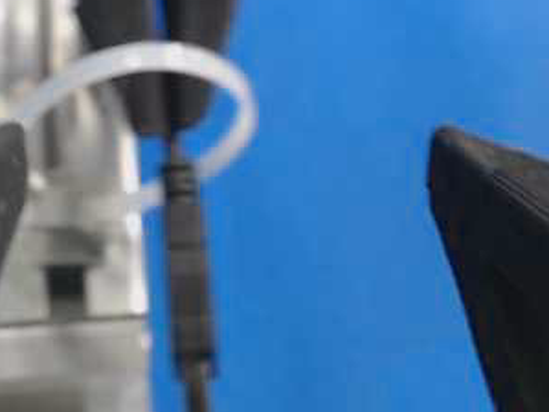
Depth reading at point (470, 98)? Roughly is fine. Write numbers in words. Eleven inches.
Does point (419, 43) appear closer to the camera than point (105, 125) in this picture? No.
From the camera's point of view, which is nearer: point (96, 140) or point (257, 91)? Point (96, 140).
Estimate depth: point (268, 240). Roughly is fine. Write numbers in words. Ten inches.
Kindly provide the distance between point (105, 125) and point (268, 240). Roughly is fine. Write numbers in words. Two inches.
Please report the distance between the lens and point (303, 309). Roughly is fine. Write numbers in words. Ten inches.
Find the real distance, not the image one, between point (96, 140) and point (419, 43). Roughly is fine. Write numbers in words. Four inches.
